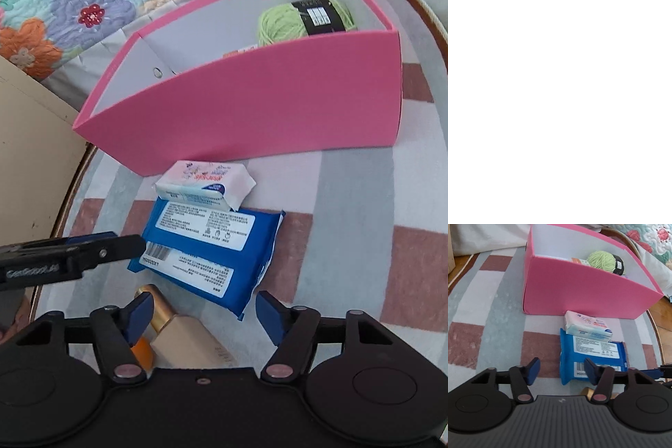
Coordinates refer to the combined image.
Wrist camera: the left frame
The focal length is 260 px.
> i need the depth for the gold cap at 163,309
[cm]
18.5
> i need the depth for the surface at 306,323
[cm]
8.3
> i need the depth for the surface at 79,37
[cm]
30.4
> i need the depth for the surface at 339,83
[cm]
13.2
> i need the depth for the surface at 5,211
[cm]
29.4
> i need the depth for the surface at 42,47
[cm]
29.1
> I'd like the distance from the camera to the surface at 276,39. [cm]
21.0
> Tell me the distance between the gold cap at 163,309 and the surface at 42,47. [cm]
49.1
